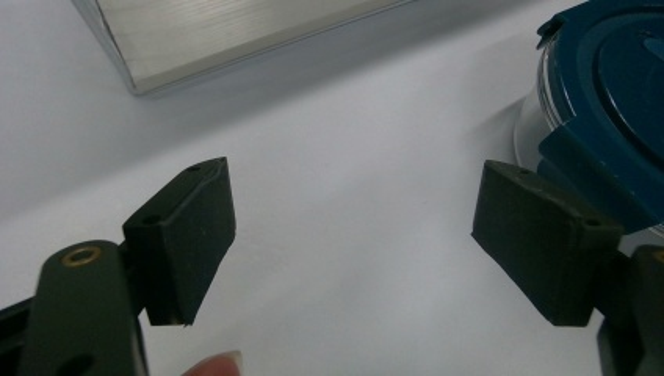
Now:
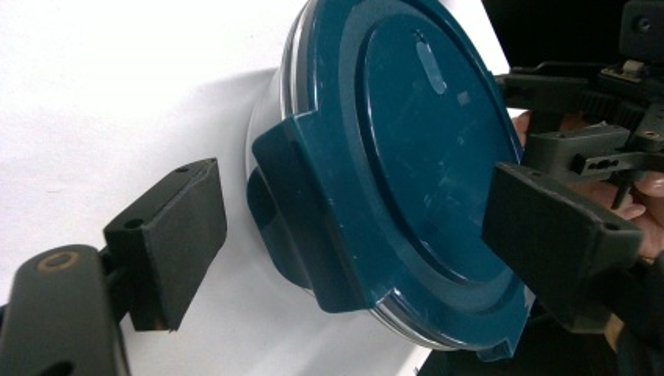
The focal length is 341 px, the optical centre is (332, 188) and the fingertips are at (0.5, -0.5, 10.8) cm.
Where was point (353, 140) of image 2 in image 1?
[607, 126]
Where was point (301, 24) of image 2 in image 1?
[546, 67]
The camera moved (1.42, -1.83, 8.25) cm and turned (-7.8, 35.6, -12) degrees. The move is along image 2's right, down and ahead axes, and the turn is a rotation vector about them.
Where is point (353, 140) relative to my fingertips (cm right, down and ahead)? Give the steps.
Same point in image 1: (607, 126)
Lens distortion: small, but the point shifts too little to triangulate reliably
Depth ≈ 8.6 cm
Right of the camera = (x - centre x) · depth / focal length = (353 - 332) · 8.6 / 341 = 0.5 cm
Down from the camera = (y - centre y) · depth / focal length = (140 - 188) · 8.6 / 341 = -1.2 cm
Offset = (right, down, depth) - fingertips = (0.5, -1.2, 8.6) - (0.5, -0.5, 10.8) = (0.0, -0.7, -2.2) cm
Would closing now pinch that exact spot? maybe
